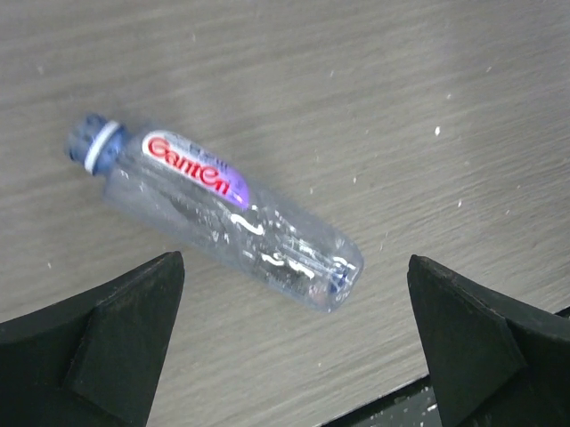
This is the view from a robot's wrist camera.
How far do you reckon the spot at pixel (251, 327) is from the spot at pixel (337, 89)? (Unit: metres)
My estimate is 0.182m.

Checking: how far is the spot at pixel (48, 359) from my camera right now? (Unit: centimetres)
It's 7.1cm away.

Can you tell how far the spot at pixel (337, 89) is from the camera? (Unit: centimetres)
Estimated at 27.7cm.

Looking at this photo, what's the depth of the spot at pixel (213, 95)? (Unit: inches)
Estimated at 10.1in.

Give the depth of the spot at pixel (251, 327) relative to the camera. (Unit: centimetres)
Estimated at 27.4cm.

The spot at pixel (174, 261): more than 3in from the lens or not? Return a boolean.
true

